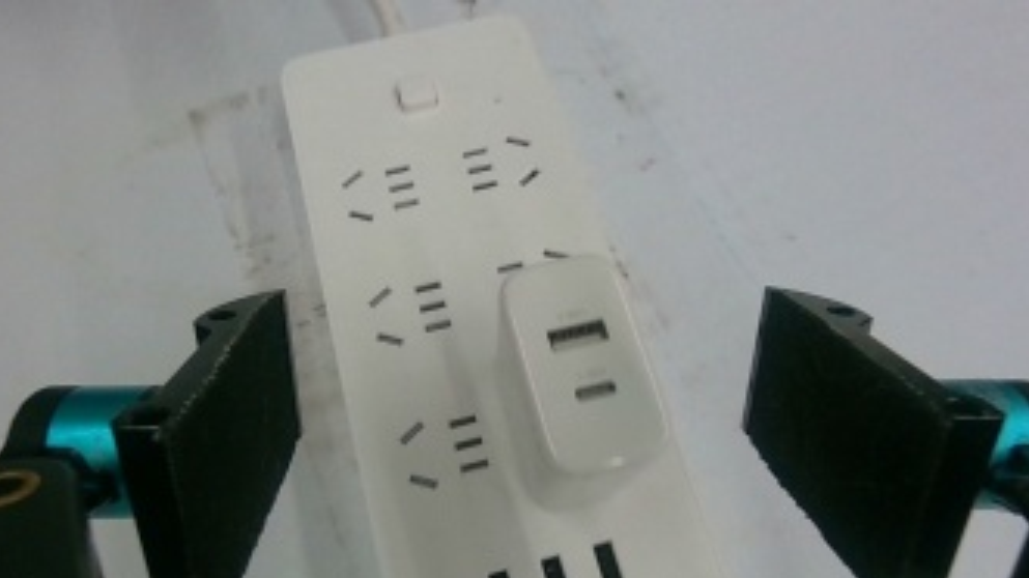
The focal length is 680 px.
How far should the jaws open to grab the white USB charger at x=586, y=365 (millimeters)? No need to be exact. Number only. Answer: 25
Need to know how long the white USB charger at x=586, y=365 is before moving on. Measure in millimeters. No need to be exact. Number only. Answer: 45
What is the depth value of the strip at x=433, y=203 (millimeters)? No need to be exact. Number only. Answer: 207
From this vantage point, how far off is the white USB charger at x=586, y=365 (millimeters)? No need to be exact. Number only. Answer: 137
